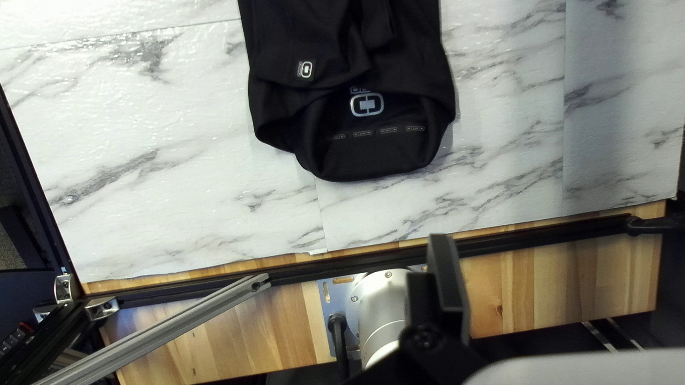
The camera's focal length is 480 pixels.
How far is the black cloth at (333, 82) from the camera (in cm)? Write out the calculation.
Physical size: about 21.5 cm
Edge pixels: (248, 92), (449, 70)
Size in the image = sqrt((449 - 248)^2 + (92 - 70)^2) = 202 px
Distance = focal length * physical size / size in the image = 480 * 21.5 / 202 = 51.1 cm
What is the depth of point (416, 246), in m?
0.62
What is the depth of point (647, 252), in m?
0.66
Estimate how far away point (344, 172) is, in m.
0.55
